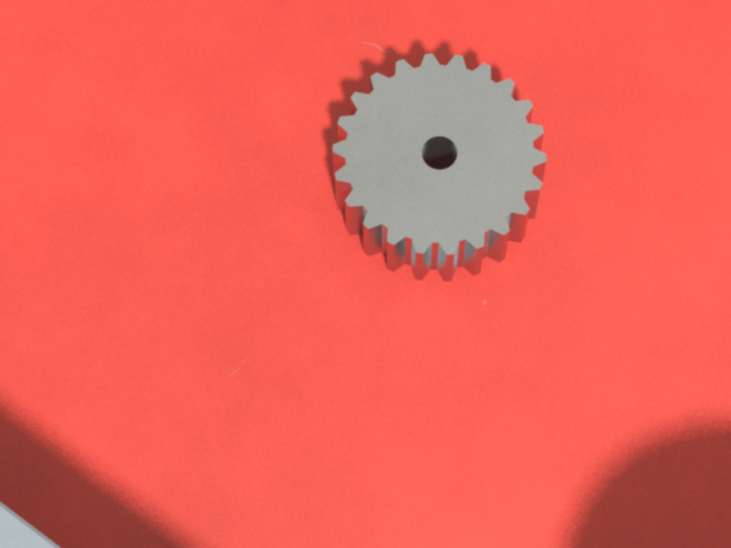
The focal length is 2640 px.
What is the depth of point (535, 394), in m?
0.650
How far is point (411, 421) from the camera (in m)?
0.648
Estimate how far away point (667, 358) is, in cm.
65.3
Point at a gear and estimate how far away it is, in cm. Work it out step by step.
Position in the image: (452, 138)
Edges: (333, 162), (543, 173)
Size in pixels = √((543 - 333)² + (173 - 162)²) = 210 px
True size ≈ 5.2 cm
Distance = focal length · true size / size in pixels = 2640 · 5.2 / 210 = 65.4 cm
